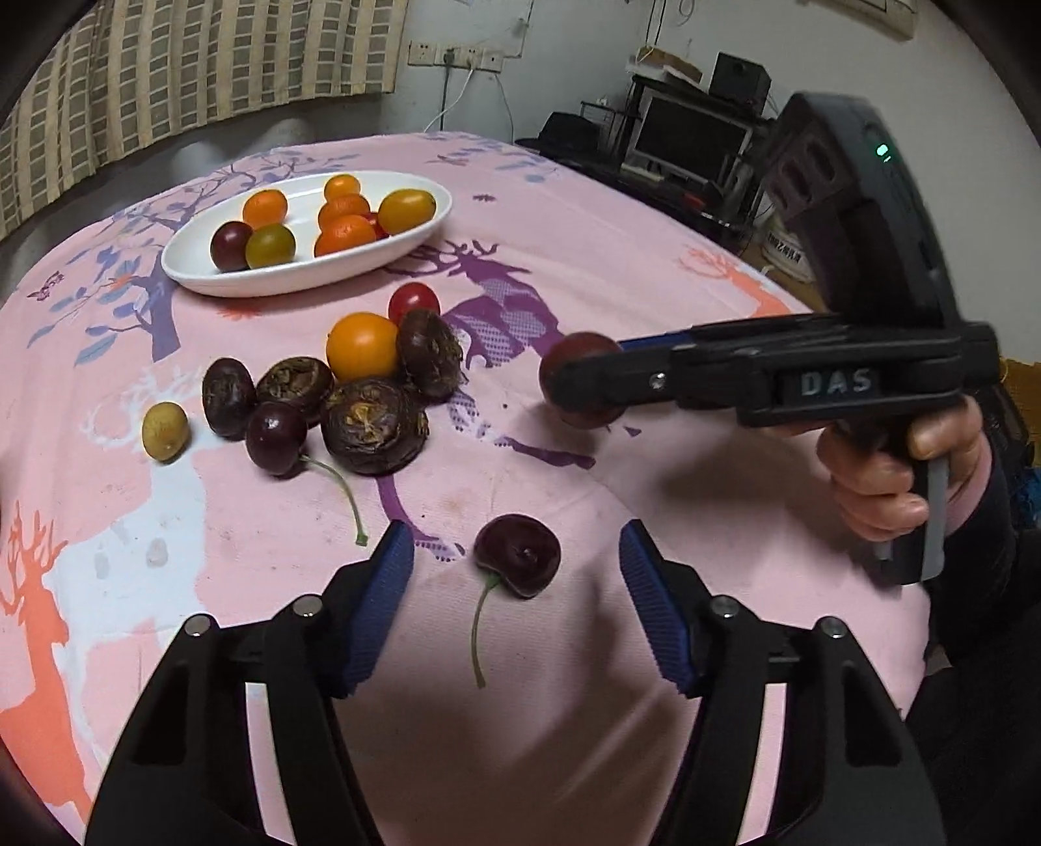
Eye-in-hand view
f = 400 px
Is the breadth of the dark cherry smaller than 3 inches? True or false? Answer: True
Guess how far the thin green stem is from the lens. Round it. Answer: Around 5 inches
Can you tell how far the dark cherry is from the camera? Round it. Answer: Around 5 inches
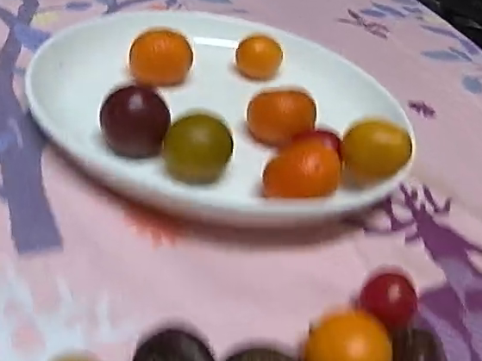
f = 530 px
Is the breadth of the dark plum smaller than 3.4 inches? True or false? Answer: True
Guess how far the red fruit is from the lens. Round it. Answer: Around 9 inches
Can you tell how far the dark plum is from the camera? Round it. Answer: Around 11 inches
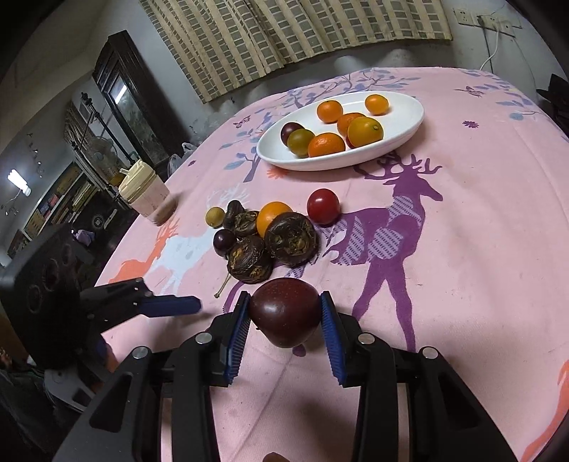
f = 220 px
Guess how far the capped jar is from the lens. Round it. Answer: Around 13 inches
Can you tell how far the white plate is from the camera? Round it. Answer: Around 7 inches
